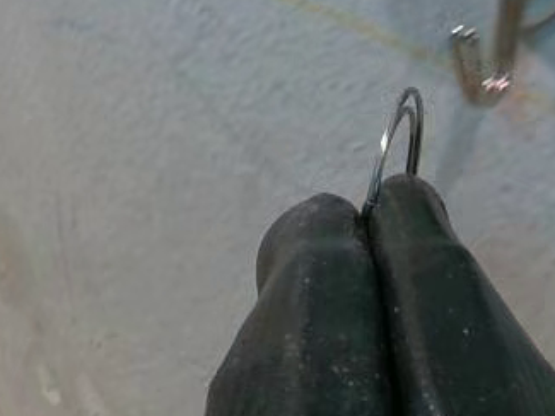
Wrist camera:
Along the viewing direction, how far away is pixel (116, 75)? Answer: 8.2 inches
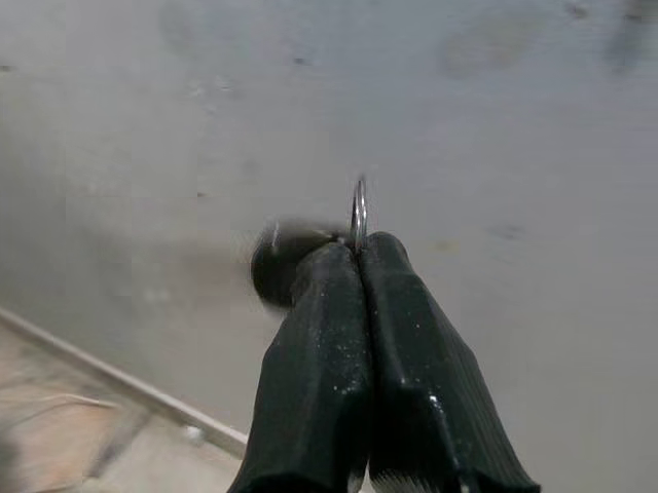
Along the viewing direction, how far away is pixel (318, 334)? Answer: 2.5 inches
